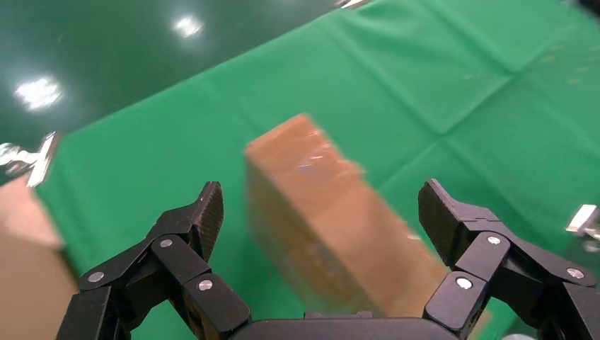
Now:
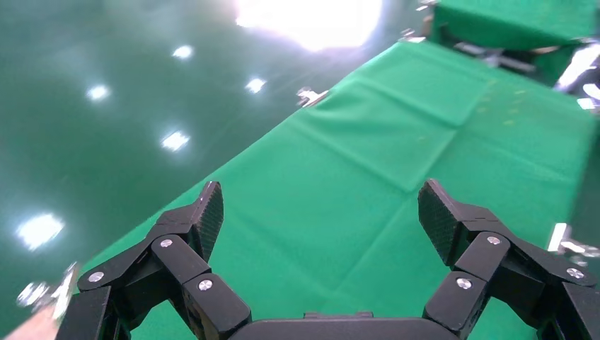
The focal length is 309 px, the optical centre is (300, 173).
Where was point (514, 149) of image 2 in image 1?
[568, 111]
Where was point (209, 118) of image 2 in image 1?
out of view
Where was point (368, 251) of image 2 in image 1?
[380, 187]
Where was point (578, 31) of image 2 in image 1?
out of view
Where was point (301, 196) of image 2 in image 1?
[320, 113]
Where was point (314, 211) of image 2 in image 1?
[331, 132]
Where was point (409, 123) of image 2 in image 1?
[459, 55]
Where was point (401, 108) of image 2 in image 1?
[455, 35]
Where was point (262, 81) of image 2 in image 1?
out of view
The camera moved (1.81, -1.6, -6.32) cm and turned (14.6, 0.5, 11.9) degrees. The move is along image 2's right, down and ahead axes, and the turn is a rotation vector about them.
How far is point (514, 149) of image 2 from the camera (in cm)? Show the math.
Same point in image 1: (568, 111)
Lens distortion: small
With the camera's turn undone = (568, 111) rotated by (-14.6, -0.5, -11.9) degrees = (543, 139)
Shift in x = 543 - 514 = 29 px
Pixels from centre = 543 - 300 = 243 px
Depth = (focal length · move right - pixels from centre · move ahead) / shift = (309 · 1.81 - 243 · (-6.32)) / 29 = (559.29 - (-1535.76)) / 29 = 2095.05 / 29 = 72.2 cm
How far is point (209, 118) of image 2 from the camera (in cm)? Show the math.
Same point in image 1: out of view, so can't triangulate
Estimated depth ≈ 67.5 cm
